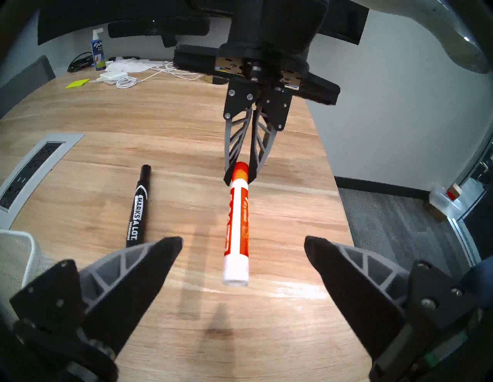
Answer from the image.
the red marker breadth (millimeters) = 16
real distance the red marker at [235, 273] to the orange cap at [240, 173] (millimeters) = 97
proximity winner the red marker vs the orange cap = red marker
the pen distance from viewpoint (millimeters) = 211
